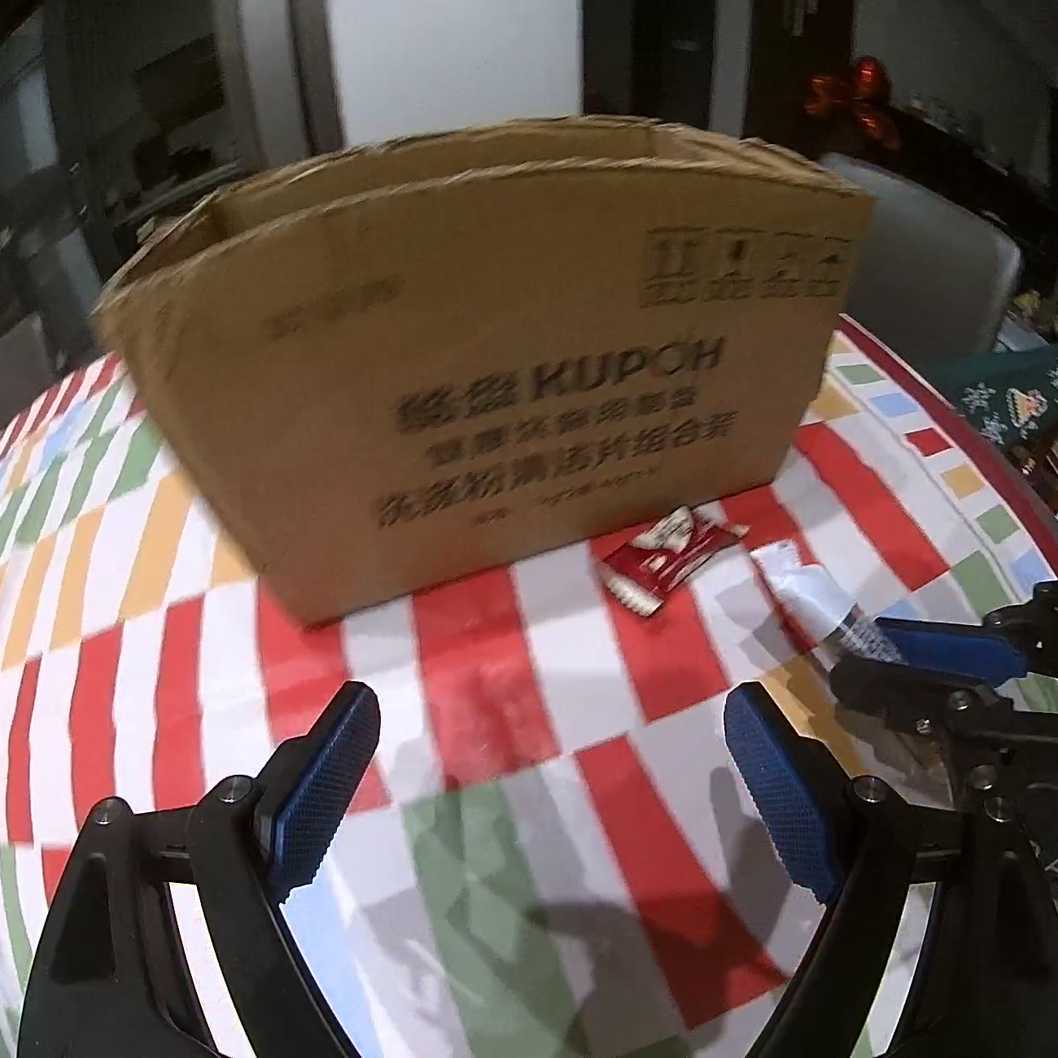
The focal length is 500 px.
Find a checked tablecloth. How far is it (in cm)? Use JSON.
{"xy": [477, 676], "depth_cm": 17.7}
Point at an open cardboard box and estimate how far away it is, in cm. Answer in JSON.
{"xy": [509, 391], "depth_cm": 13.2}
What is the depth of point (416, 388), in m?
0.120
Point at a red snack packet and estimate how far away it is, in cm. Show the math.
Position in the image: (668, 554)
Edges: (646, 529), (689, 579)
Apparent span = √((689 - 646)² + (579 - 529)²) = 66 px
True span ≈ 2.6 cm
Distance = focal length × true span / apparent span = 500 × 2.6 / 66 = 19.7 cm
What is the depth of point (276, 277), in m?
0.082
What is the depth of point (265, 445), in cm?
11.4
